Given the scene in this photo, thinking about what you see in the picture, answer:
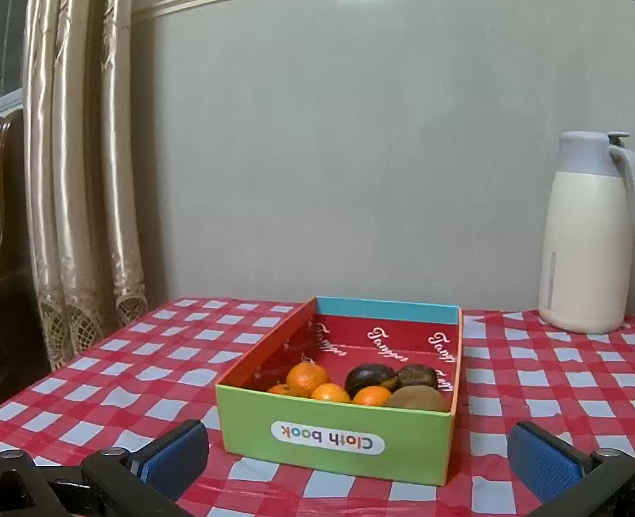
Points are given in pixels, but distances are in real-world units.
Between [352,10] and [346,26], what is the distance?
0.097ft

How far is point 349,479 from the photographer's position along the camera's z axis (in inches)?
11.18

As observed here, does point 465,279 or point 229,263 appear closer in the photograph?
point 465,279

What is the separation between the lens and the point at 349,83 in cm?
68.5

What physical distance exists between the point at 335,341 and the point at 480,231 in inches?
12.06

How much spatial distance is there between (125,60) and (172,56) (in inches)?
3.52

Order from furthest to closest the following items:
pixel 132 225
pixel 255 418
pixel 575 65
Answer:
pixel 132 225
pixel 575 65
pixel 255 418

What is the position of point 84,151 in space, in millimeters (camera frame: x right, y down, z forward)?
(-396, -190, 692)

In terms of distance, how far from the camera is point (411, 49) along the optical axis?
651 mm

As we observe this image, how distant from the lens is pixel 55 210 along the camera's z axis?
0.684 metres

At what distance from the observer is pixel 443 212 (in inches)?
26.82

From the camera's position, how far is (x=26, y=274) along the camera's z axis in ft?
2.437

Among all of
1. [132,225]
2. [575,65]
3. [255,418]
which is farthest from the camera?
[132,225]

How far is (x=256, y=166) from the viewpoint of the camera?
747mm

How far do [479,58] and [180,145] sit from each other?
0.517m

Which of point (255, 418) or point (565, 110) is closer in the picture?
point (255, 418)

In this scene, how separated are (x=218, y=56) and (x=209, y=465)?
666mm

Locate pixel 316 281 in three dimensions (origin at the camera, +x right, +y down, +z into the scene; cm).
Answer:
(-0.1, 3.7, 75.2)

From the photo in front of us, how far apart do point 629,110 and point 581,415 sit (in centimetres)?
51.6

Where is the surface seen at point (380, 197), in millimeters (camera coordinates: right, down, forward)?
(97, -96, 703)

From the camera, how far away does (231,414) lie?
0.306 meters

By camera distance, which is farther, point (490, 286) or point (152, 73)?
point (152, 73)

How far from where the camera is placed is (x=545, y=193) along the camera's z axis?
634mm
